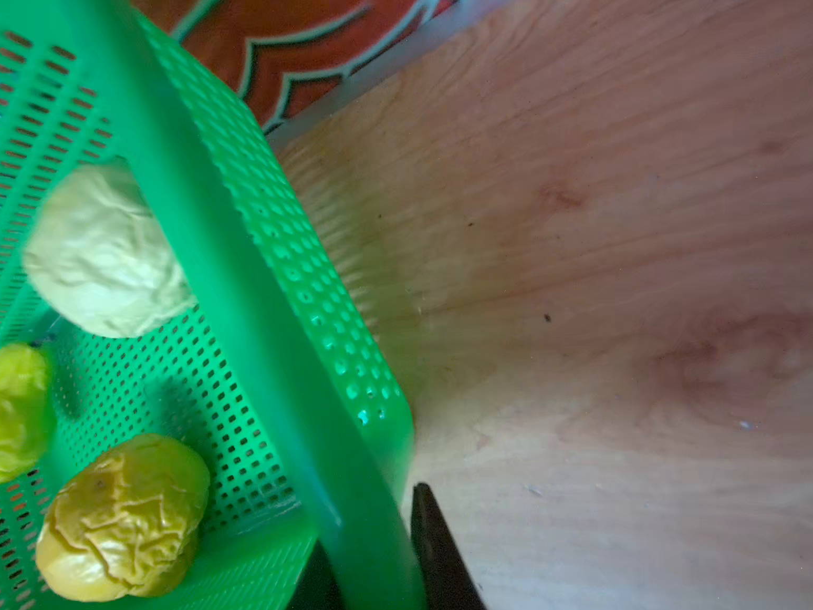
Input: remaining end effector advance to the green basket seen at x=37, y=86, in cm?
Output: 9.8 cm
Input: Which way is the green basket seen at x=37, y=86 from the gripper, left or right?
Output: left
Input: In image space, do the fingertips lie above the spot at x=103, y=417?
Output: no
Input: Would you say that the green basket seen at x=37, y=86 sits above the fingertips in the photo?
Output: yes
